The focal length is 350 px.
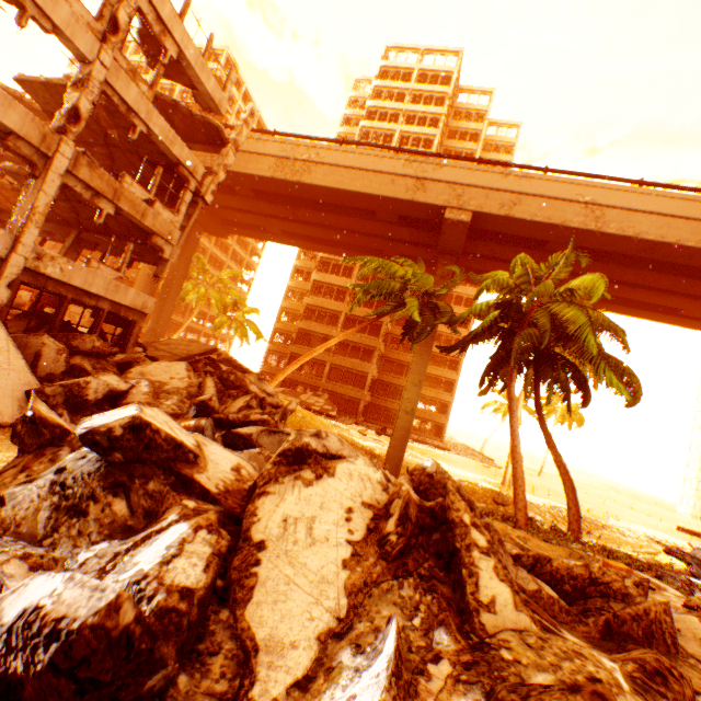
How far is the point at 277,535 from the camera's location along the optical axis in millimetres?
3719

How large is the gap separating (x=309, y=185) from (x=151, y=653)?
26087 mm

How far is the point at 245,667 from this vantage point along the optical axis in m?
2.74

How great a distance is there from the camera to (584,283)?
45.2 feet

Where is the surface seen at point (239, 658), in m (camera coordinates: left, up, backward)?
(0.89, -2.47, -2.80)

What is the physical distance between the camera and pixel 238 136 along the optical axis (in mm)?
16953

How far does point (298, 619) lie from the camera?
3000 mm

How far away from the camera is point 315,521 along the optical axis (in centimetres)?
388

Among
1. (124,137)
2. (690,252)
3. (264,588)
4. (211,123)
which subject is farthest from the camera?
(690,252)

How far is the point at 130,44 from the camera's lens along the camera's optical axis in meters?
50.3

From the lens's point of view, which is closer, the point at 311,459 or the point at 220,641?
the point at 220,641

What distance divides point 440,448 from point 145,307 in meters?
30.4

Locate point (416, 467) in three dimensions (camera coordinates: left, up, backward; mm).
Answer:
(-1103, -1942, -5836)

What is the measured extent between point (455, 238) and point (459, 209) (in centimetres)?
196

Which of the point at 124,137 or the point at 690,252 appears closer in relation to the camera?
the point at 124,137

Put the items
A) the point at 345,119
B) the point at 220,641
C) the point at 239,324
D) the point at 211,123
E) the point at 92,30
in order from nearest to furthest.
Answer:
the point at 220,641 → the point at 92,30 → the point at 211,123 → the point at 239,324 → the point at 345,119

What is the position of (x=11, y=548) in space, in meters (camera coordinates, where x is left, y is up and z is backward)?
(3.02, -1.76, -3.12)

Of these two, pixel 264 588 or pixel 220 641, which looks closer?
pixel 220 641

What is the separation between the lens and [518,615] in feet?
9.59

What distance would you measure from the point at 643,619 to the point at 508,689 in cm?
232

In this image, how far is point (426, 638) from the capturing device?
2.87m

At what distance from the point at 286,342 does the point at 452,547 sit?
1939 inches

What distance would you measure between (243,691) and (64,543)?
7.55 feet
